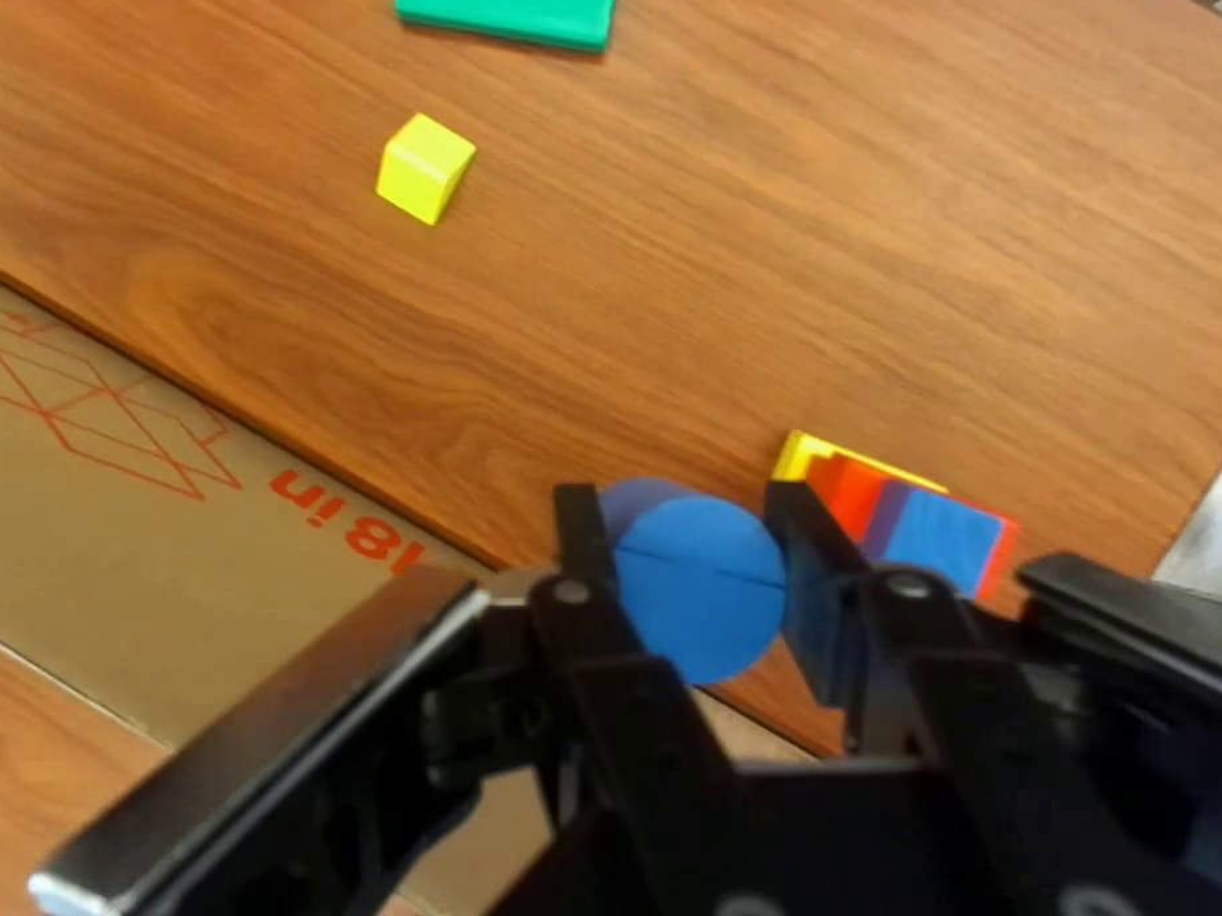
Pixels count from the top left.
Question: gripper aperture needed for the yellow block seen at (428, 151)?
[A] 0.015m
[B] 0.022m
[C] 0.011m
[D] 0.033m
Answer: [D] 0.033m

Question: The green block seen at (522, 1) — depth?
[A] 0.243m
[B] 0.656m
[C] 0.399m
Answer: [C] 0.399m

